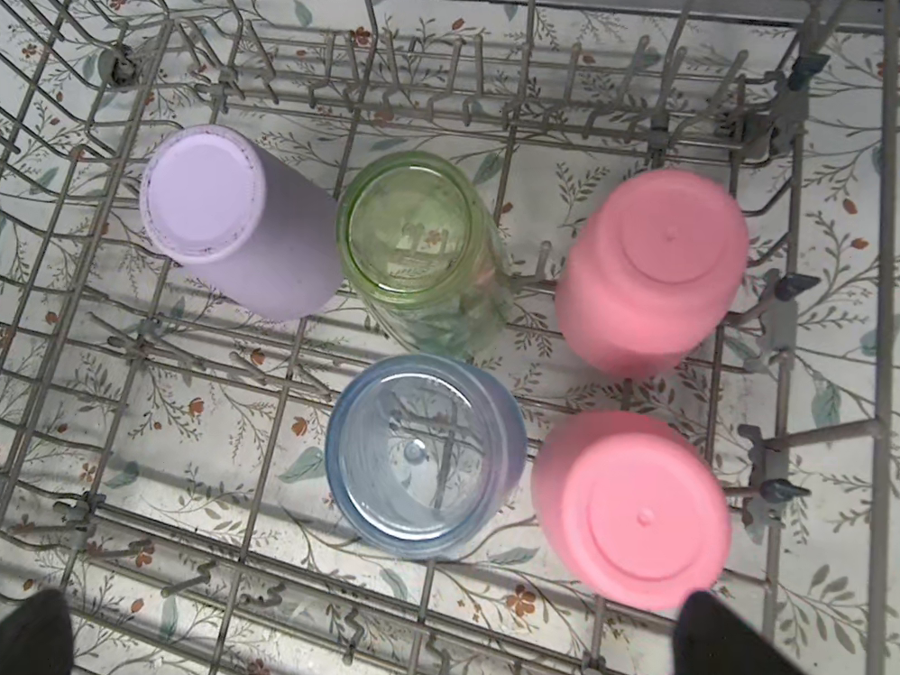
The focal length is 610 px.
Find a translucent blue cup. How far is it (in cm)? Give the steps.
Pixel: (426, 431)
Endpoints: (352, 525), (490, 375)
Apparent size = sqrt((490 - 352)^2 + (525 - 375)^2) = 204 px
Physical size ≈ 6.9 cm
Depth = focal length * physical size / apparent size = 610 * 6.9 / 204 = 20.6 cm
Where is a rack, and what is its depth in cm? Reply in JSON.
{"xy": [29, 326], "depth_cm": 47.6}
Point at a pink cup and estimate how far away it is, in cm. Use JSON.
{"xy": [648, 284], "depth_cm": 24.5}
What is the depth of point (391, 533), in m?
0.210
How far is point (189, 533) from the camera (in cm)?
39.4
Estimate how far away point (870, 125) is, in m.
0.394
